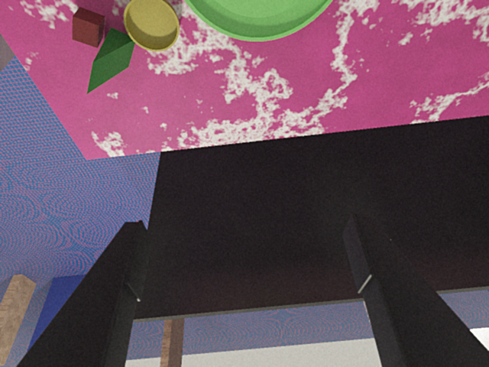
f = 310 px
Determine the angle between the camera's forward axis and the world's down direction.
49 degrees.
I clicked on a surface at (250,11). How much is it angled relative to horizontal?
0 degrees.
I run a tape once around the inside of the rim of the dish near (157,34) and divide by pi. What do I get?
5.6 centimeters.
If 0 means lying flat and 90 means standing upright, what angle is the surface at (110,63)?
71 degrees.
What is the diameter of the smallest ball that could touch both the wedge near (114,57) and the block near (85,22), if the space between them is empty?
0.6 centimeters.
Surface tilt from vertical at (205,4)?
69 degrees.
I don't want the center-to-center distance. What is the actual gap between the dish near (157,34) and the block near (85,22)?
2.3 centimeters.
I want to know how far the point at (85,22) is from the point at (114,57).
4.2 centimeters.
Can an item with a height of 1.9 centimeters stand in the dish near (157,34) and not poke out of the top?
No.
